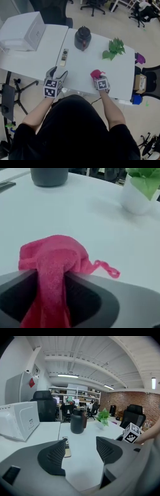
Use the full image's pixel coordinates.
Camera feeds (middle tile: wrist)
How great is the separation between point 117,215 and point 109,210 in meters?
0.023

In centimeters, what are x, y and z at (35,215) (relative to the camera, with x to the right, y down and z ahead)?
(-9.3, -6.8, 17.6)

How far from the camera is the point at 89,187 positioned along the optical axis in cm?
29.5

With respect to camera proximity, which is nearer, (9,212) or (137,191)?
(9,212)

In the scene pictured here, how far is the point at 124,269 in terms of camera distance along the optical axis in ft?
0.502

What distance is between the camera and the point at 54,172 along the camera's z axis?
0.213 metres

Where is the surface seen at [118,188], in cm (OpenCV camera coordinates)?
(16.7, -22.4, 33.6)

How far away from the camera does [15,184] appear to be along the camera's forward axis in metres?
0.242

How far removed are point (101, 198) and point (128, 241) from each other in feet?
0.503

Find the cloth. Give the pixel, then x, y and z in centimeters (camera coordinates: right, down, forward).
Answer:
(50, 266), at (-2.8, 2.0, 9.3)

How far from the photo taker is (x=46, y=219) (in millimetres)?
176

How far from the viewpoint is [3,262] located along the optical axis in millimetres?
113

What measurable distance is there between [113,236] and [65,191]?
7.60 inches

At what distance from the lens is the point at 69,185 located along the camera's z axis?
28.4cm

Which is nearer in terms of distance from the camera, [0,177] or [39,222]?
[39,222]

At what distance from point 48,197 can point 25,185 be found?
0.452 feet

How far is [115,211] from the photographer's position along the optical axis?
9.28 inches

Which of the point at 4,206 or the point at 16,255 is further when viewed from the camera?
the point at 4,206
